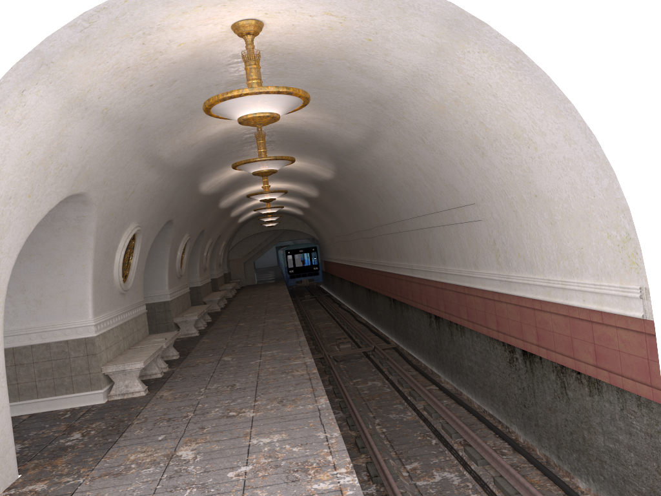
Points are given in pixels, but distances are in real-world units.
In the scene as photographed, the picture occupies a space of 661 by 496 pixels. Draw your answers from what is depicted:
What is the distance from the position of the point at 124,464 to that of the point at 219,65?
13.9ft

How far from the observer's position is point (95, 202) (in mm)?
7483

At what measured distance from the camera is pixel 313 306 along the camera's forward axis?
2891 cm

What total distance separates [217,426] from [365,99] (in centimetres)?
439

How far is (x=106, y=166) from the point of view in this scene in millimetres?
7085

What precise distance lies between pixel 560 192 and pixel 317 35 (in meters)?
2.80

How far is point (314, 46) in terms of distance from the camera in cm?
599

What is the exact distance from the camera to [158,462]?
217 inches

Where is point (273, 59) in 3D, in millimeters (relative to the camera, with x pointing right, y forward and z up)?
(-638, 6389, 2107)

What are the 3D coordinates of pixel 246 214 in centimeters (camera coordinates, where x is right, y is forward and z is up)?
(-402, 2751, 160)

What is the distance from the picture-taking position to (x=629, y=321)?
190 inches

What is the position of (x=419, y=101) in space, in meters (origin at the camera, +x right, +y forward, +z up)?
(1.02, 6.57, 1.68)

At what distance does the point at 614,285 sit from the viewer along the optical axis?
4930mm

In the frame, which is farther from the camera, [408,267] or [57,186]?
[408,267]

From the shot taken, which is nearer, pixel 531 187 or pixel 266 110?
pixel 266 110

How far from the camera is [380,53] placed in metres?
5.81

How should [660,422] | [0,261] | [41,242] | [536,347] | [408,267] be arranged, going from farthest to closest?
[408,267] > [41,242] > [536,347] > [0,261] > [660,422]

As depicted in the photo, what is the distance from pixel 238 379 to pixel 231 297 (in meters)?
17.9

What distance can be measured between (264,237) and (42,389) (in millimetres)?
25776

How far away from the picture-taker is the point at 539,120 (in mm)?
5001

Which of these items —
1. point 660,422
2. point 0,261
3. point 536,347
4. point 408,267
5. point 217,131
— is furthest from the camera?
point 408,267

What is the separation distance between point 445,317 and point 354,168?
3.67 metres

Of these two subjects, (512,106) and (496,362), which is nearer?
(512,106)
